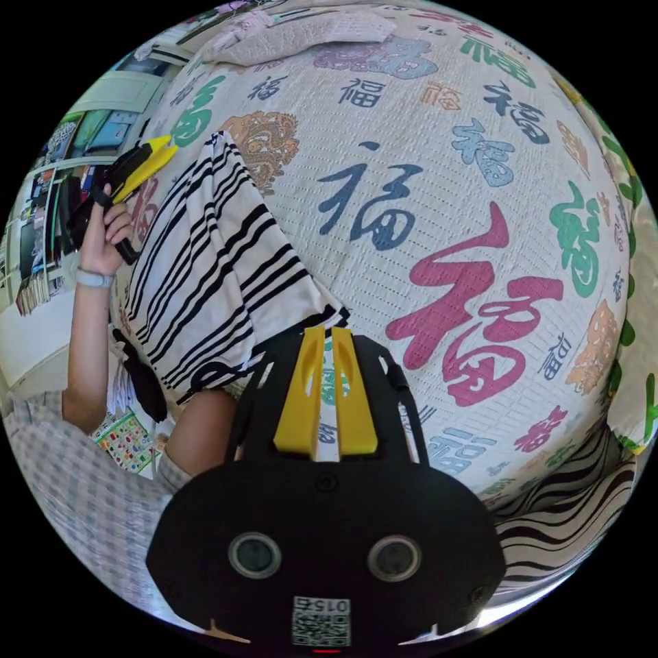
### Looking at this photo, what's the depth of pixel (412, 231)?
~15.1 centimeters.

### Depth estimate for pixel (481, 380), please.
~17.8 centimeters.

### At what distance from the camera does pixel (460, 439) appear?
~21.4 centimeters.

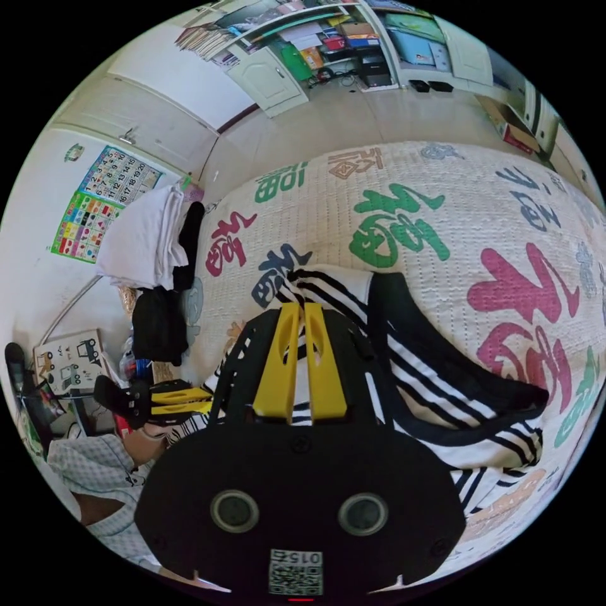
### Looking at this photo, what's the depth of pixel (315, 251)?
~18.1 centimeters.

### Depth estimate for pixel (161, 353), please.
~27.2 centimeters.

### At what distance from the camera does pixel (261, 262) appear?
~21.1 centimeters.

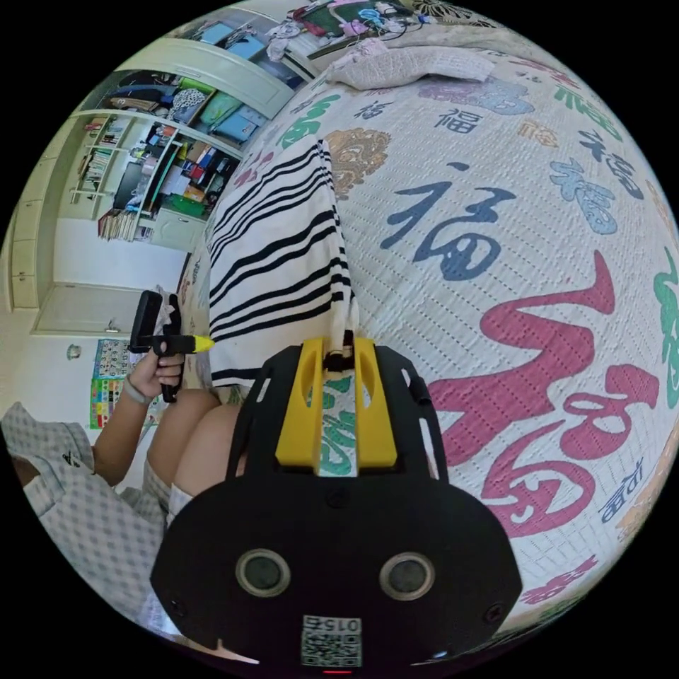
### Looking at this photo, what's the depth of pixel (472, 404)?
~10.7 centimeters.

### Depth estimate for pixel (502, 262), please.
~9.7 centimeters.

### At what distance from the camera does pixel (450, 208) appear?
~11.6 centimeters.

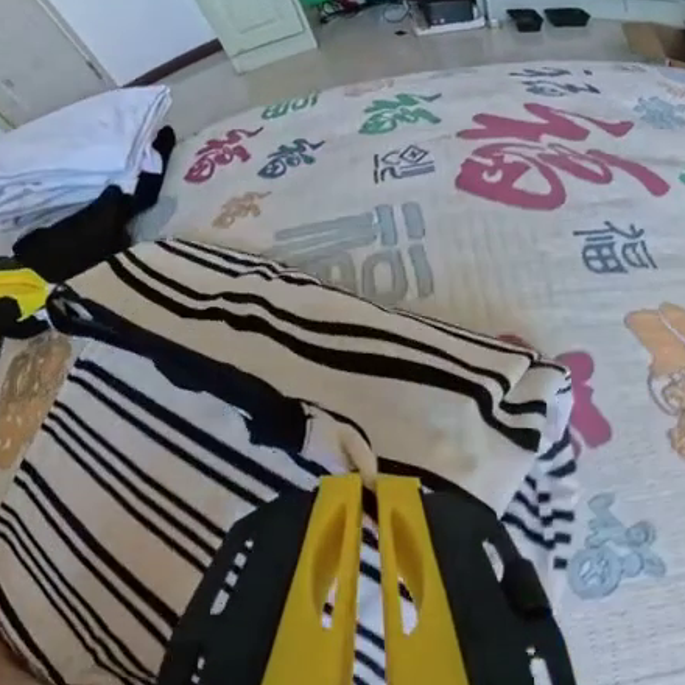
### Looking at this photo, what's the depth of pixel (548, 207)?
~36.1 centimeters.

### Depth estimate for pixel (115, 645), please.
~26.5 centimeters.

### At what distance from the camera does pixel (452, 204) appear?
~39.2 centimeters.

